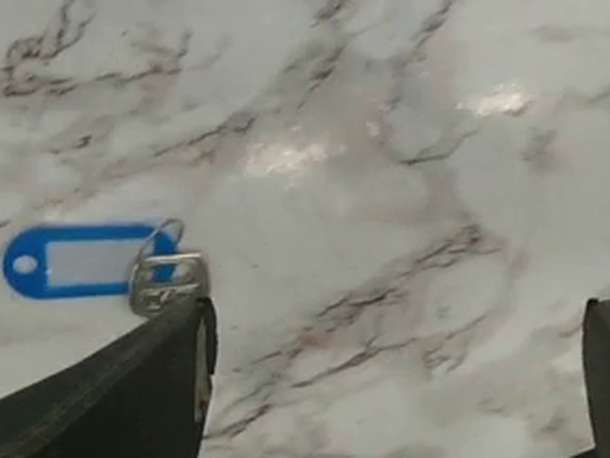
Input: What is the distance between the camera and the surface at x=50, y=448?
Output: Around 3.6 inches.
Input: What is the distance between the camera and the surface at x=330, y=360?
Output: Around 11.8 inches.
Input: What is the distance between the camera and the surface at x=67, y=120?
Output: Around 9.8 inches.
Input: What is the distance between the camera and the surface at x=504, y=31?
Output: Around 11.1 inches.
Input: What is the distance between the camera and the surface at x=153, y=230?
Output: Around 10.4 inches.
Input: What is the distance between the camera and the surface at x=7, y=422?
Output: Around 3.8 inches.
